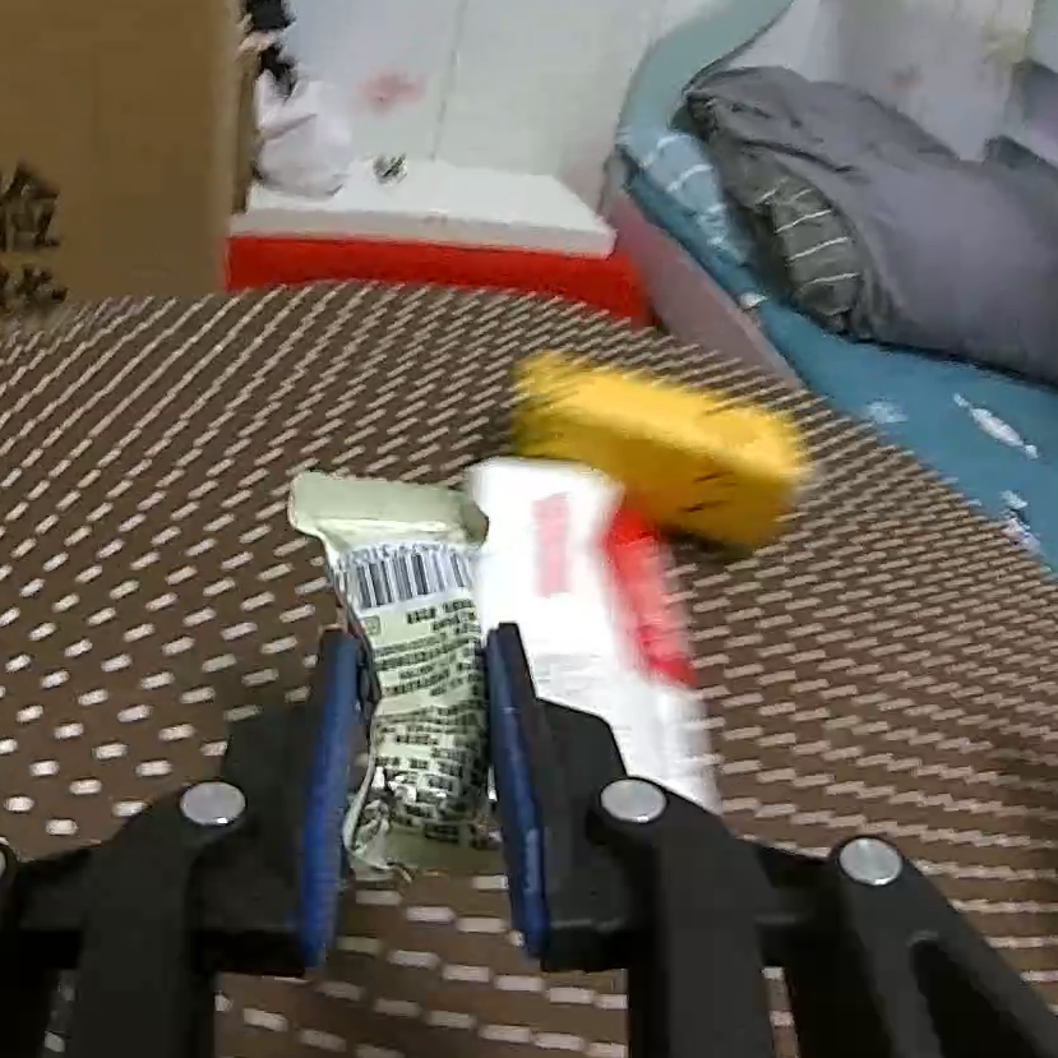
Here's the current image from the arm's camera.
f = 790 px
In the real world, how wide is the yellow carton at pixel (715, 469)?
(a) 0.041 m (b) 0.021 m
a
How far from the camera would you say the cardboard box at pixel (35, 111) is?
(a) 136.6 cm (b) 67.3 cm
b
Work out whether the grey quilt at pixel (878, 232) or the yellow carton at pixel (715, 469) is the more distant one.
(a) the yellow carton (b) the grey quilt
b
